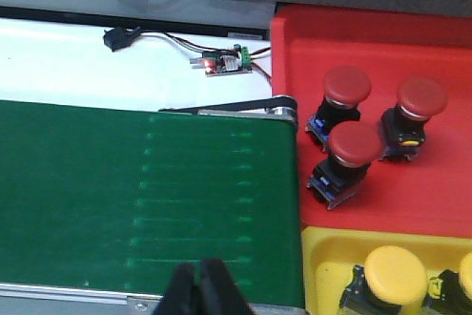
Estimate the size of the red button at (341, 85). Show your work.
Real span ≈ 3.6 cm
Opposite edges: (323, 85), (370, 85)
Span in the image = 370 - 323 = 47 px
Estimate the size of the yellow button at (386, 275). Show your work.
Real span ≈ 3.6 cm
Opposite edges: (365, 275), (426, 275)
Span in the image = 426 - 365 = 61 px
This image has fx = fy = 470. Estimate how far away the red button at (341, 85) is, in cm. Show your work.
Distance = focal length × real span / span in the image = 470 × 3.6 / 47 = 36.0 cm
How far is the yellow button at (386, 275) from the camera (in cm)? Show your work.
Distance = focal length × real span / span in the image = 470 × 3.6 / 61 = 27.7 cm
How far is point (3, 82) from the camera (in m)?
0.481
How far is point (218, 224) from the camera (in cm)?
31.8
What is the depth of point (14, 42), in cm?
51.2
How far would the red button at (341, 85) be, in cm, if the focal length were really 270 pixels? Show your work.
Distance = focal length × real span / span in the image = 270 × 3.6 / 47 = 20.7 cm
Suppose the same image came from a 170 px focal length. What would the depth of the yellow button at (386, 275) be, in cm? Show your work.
Distance = focal length × real span / span in the image = 170 × 3.6 / 61 = 10.0 cm
